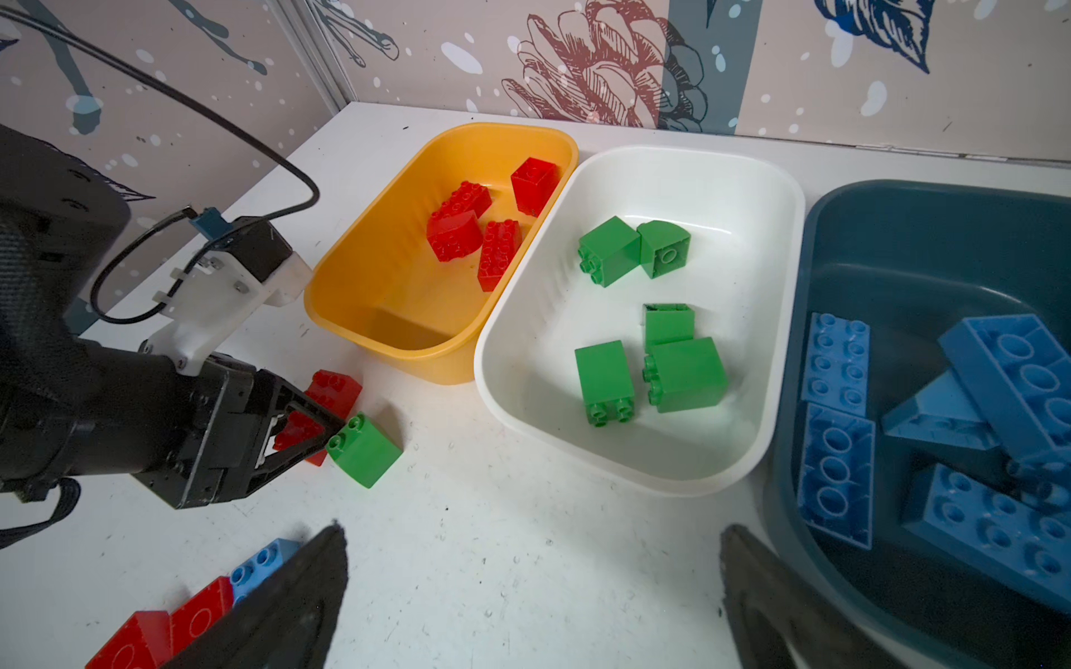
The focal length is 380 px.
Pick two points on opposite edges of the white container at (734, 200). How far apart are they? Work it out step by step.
True span ≈ 16.4 cm
Edge pixels: (503, 294), (787, 337)
Span in the image = sqrt((787 - 503)^2 + (337 - 294)^2) = 287 px
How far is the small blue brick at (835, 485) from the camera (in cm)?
18.8
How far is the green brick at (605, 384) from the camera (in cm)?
23.1
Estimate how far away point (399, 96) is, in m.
0.622
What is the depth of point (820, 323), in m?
0.242
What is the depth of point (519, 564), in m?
0.223
